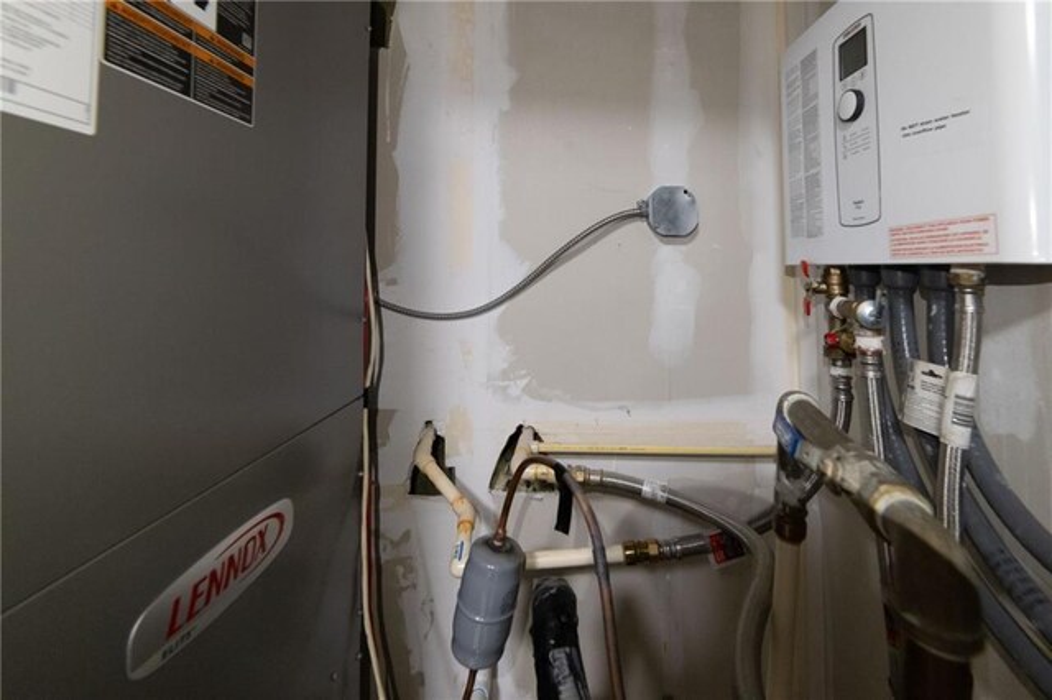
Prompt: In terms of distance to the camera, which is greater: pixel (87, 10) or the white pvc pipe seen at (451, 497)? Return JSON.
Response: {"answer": "white pvc pipe seen at (451, 497)"}

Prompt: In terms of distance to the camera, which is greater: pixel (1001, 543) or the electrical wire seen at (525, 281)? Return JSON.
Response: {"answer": "electrical wire seen at (525, 281)"}

